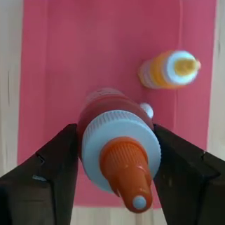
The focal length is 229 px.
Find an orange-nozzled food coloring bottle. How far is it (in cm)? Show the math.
Location: (119, 147)
Endpoints: (79, 154), (159, 147)
Size in the image = sqrt((159 - 79)**2 + (154 - 147)**2) = 80 px
True size ~ 2.9 cm
Distance = focal length * true size / size in the image = 229 * 2.9 / 80 = 8.3 cm
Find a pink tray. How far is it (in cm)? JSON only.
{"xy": [82, 43], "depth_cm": 28.2}
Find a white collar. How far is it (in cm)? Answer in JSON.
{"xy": [97, 144], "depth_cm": 8.0}
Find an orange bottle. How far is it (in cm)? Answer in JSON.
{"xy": [169, 70], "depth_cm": 18.8}
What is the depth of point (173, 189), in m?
0.077
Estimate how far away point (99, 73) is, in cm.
28.4
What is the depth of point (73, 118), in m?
0.286
